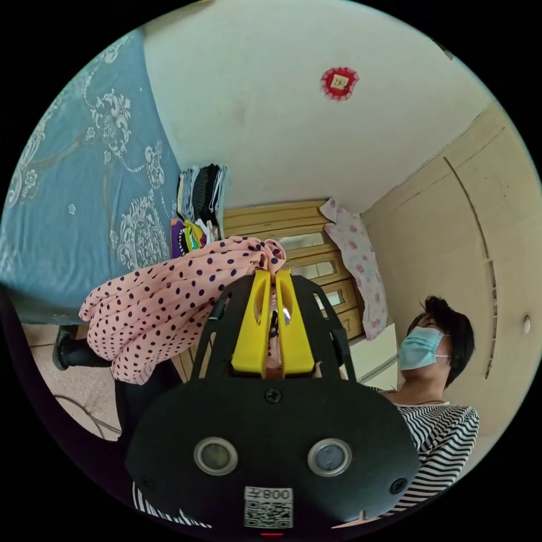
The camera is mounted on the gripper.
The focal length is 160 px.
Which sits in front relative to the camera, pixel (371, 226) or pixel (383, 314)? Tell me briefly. Pixel (383, 314) is nearer.
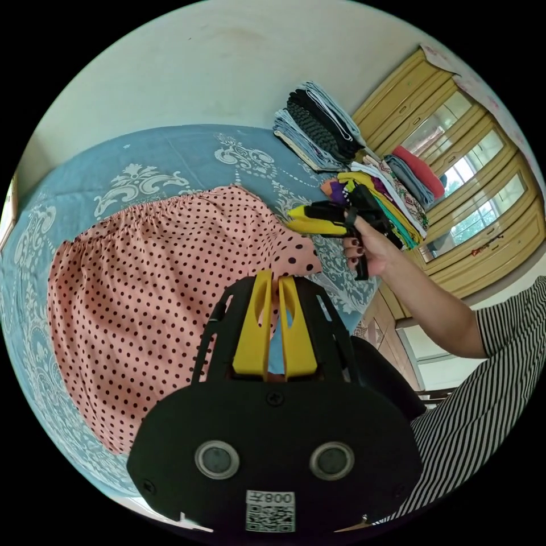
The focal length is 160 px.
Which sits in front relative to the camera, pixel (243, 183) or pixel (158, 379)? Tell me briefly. Pixel (158, 379) is nearer.
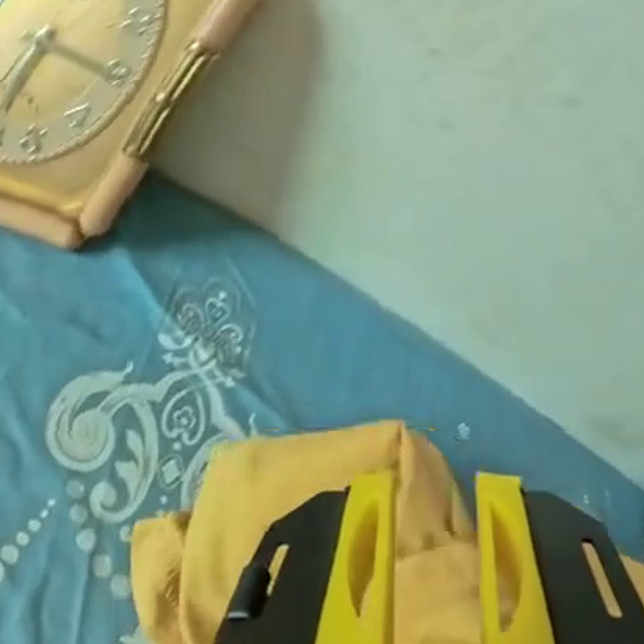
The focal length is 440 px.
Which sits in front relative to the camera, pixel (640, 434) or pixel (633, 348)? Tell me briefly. Pixel (633, 348) is nearer.
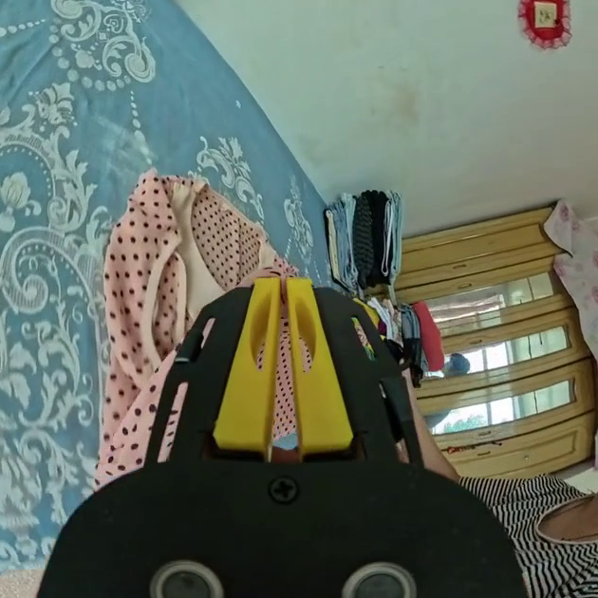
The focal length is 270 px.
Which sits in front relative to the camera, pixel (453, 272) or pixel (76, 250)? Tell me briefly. Pixel (76, 250) is nearer.
